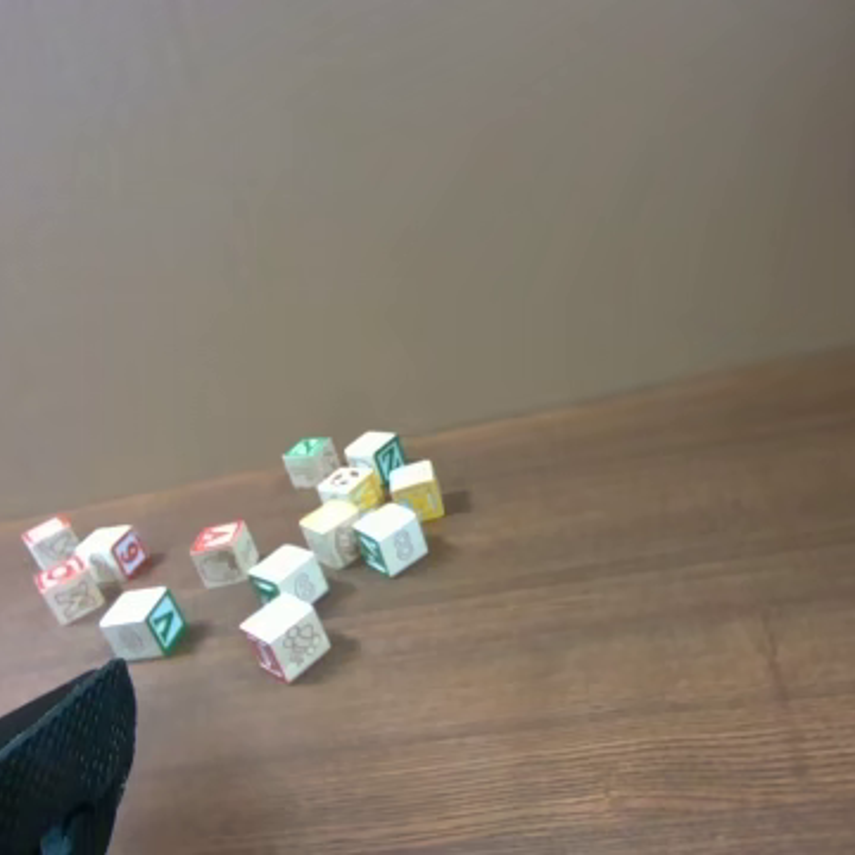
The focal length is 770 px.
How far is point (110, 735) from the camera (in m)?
0.089
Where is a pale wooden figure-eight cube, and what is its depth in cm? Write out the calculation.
Position in the image: (283, 628)
Endpoints: (265, 605), (307, 665)
Apparent size = sqrt((307 - 265)^2 + (665 - 605)^2) = 73 px
Real size ≈ 3.9 cm
Distance = focal length * real size / apparent size = 770 * 3.9 / 73 = 41.1 cm
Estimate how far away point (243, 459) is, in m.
0.670
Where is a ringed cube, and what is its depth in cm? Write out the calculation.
Position in the image: (141, 621)
Endpoints: (127, 592), (158, 656)
Apparent size = sqrt((158 - 127)^2 + (656 - 592)^2) = 71 px
Real size ≈ 4.2 cm
Distance = focal length * real size / apparent size = 770 * 4.2 / 71 = 45.5 cm
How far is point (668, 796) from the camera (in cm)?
28.9
